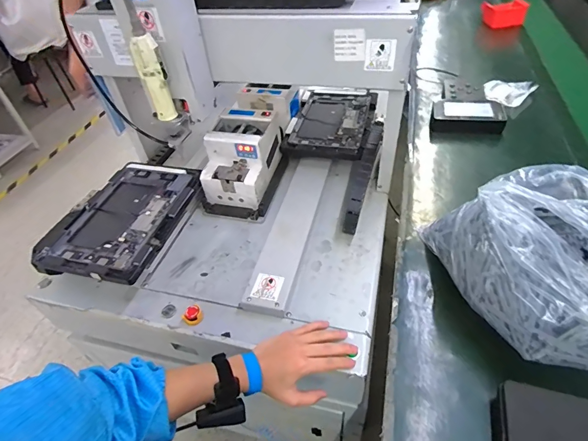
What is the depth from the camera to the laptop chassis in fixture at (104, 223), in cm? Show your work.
Edges: (32, 264), (199, 171)
Actual size across the line of sight ≈ 38.6 cm
Size in pixels = √((199 − 32)² + (264 − 171)²) = 191 px
Focal length ≈ 360 px
Distance = focal length × actual size / size in pixels = 360 × 38.6 / 191 = 72.8 cm
